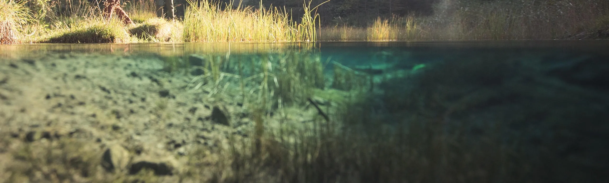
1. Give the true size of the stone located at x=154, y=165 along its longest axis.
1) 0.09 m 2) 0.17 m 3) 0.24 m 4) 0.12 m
4)
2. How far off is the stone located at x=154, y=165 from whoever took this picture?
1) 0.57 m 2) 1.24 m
2)
